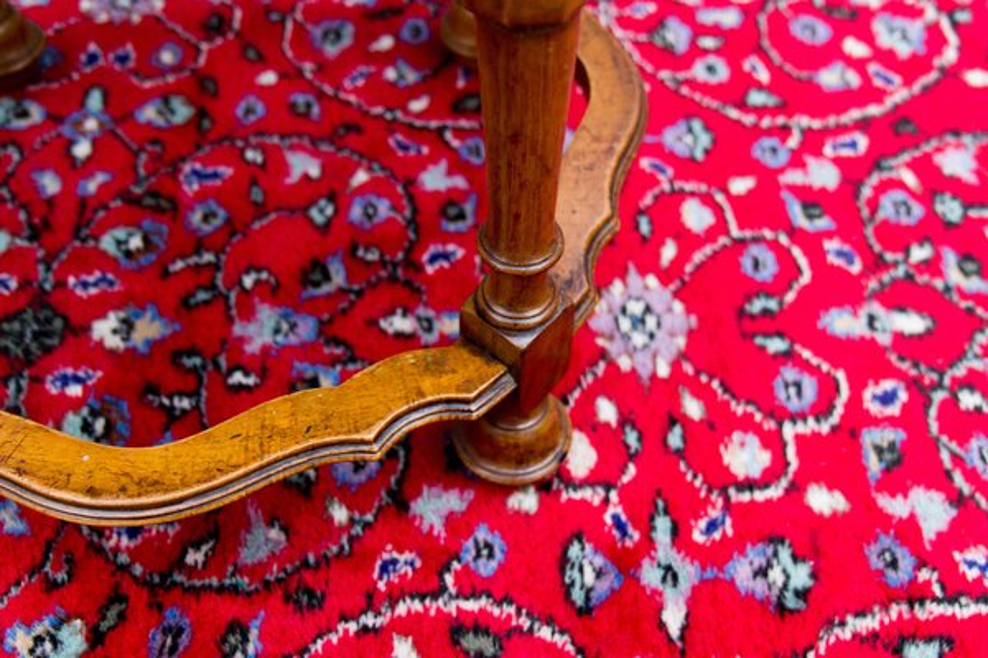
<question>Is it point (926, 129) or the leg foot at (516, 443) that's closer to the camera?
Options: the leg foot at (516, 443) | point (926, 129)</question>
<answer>the leg foot at (516, 443)</answer>
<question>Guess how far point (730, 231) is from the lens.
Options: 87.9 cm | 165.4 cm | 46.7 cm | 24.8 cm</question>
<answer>87.9 cm</answer>
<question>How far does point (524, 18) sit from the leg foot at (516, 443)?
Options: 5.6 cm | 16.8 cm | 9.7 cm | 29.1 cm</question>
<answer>29.1 cm</answer>
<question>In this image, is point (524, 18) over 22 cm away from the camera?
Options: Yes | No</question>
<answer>Yes</answer>
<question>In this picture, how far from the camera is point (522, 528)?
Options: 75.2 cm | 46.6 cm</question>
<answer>75.2 cm</answer>
